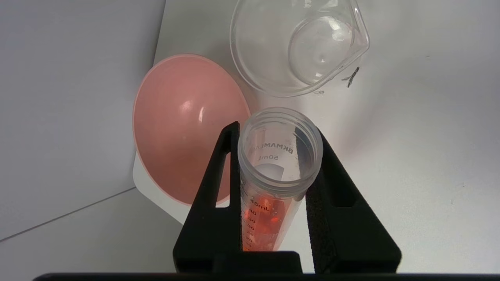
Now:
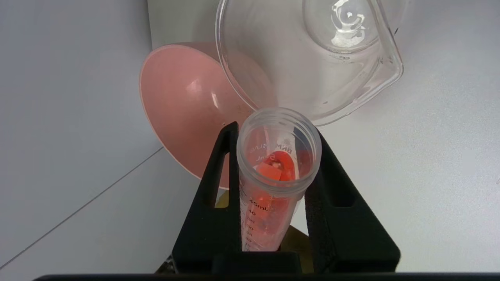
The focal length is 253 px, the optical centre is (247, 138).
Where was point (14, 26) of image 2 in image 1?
[47, 15]
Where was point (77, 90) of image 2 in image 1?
[72, 91]
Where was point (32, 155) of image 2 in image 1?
out of view
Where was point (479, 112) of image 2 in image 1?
[425, 137]
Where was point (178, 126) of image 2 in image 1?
[160, 144]
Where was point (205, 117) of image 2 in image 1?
[188, 142]
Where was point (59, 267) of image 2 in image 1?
out of view
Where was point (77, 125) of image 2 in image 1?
[56, 126]
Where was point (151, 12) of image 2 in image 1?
[159, 49]
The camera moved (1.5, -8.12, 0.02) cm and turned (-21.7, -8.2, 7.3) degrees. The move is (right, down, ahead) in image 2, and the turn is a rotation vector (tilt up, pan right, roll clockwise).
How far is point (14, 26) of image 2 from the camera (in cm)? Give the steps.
In image 1: (47, 15)
Lens distortion: small
Without the rotation = (47, 15) rotated by (21.7, 8.2, -7.3) degrees = (34, -79)
Disparity in y = -79 - 26 = -105 px
Pixels from centre = -79 - 138 = -217 px
Depth = (focal length · move down - pixels from centre · move ahead) / disparity = (253 · (-8.12) - (-217) · 0.02) / (-105) = (-2054.36 - (-4.34)) / (-105) = -2050.02 / (-105) = 19.5 cm
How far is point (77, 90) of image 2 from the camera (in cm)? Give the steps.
In image 1: (72, 91)
Lens distortion: small
Without the rotation = (72, 91) rotated by (21.7, 8.2, -7.3) degrees = (92, 12)
Disparity in y = 12 - 90 = -78 px
Pixels from centre = 12 - 138 = -126 px
Depth = (focal length · move down - pixels from centre · move ahead) / disparity = (253 · (-8.12) - (-126) · 0.02) / (-78) = (-2054.36 - (-2.52)) / (-78) = -2051.84 / (-78) = 26.3 cm
